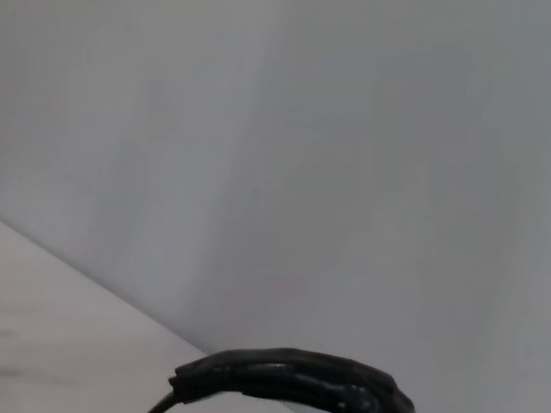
Input: Measure the straight-line distance from point 60,281 to point 422,188. In mm, please. Digits only.
Output: 374
Input: How far from the point at 367,102 is point 111,50? In mm, please. Digits only.
Output: 316
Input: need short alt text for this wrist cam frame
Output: Curved black object against plain grey surface
Input: the point at 367,102 vs point 111,50, which is further away
Output: point 111,50
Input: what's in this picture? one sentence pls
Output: A plain grey surface fills most of the view, with a paler area at the lower left and a glossy black curved object with a thin dark cable-like end at the bottom edge.
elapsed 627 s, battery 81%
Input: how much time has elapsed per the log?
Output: 627 s
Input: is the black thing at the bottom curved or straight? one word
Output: Curved
